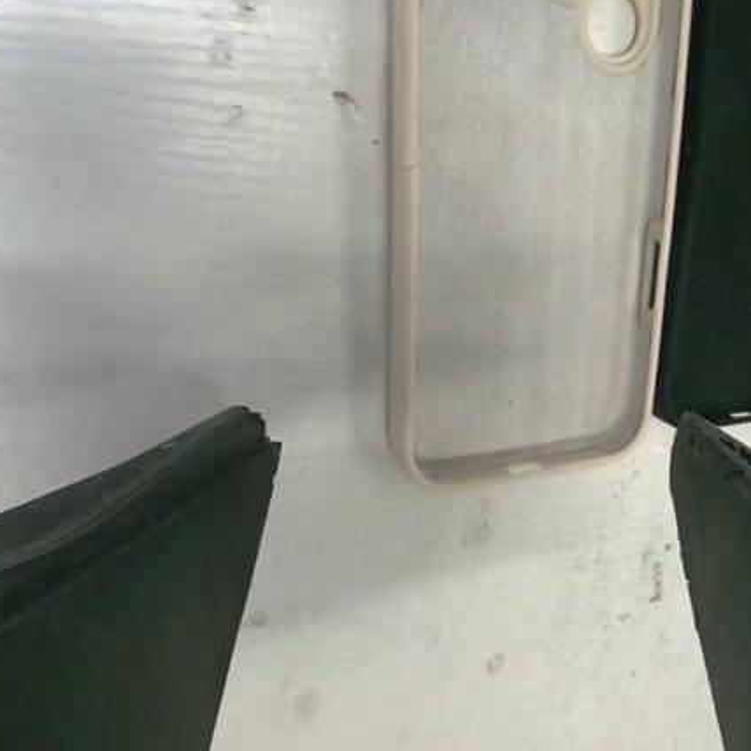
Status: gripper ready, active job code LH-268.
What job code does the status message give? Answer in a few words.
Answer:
Job code LH-268
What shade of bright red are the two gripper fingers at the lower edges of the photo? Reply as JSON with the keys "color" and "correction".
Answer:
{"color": "black or very dark", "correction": "The gripper fingers are not bright red; they are black or very dark."}
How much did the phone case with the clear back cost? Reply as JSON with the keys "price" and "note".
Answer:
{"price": null, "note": "The photo can't show what the case cost, so I can't tell."}
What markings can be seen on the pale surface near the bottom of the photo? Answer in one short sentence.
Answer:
It has scattered brownish smudges and small specks.
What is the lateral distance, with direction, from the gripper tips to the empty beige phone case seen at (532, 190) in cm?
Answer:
Roughly 1.5 cm to the right for the empty beige phone case seen at (532, 190).
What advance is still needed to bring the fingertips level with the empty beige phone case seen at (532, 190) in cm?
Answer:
7.2 cm in the pointing direction.
